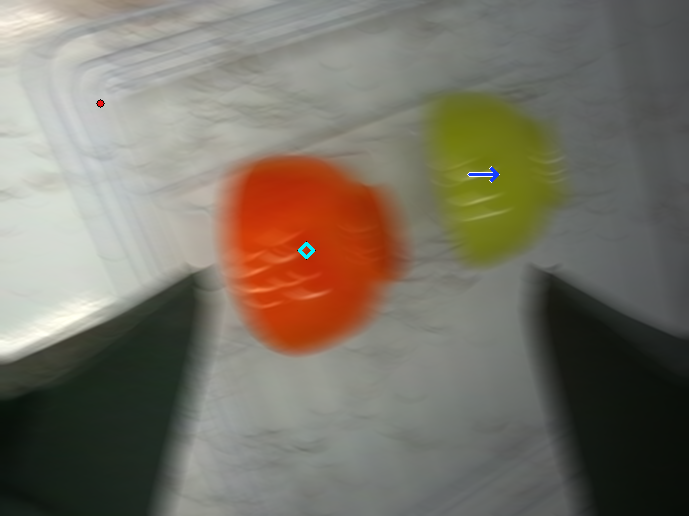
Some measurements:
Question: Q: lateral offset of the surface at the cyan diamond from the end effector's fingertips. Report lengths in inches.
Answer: Left: 1.2 inches.

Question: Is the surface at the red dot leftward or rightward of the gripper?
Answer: Left.

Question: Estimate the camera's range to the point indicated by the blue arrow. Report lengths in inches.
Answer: Approximately 12.4 inches.

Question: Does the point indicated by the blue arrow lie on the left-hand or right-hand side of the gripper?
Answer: Right.

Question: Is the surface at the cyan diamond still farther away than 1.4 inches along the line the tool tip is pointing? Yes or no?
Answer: Yes.

